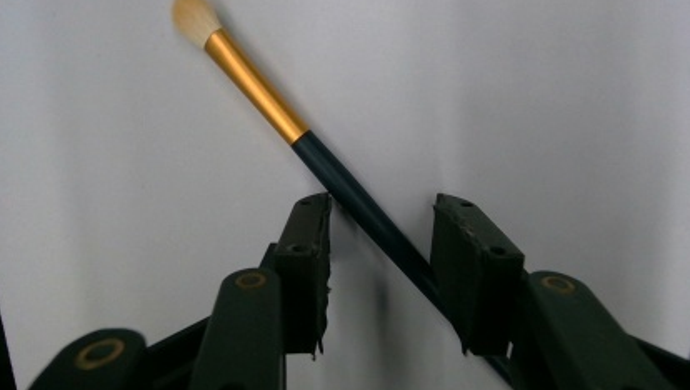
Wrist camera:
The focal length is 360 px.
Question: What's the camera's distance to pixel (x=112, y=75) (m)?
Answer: 0.105 m

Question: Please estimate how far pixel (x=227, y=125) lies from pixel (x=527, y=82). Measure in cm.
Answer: 8.8 cm

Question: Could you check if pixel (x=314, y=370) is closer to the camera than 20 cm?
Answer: Yes

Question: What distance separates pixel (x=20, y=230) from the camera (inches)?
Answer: 4.4 in

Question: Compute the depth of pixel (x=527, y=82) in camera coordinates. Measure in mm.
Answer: 103 mm

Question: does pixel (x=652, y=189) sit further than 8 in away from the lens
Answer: No

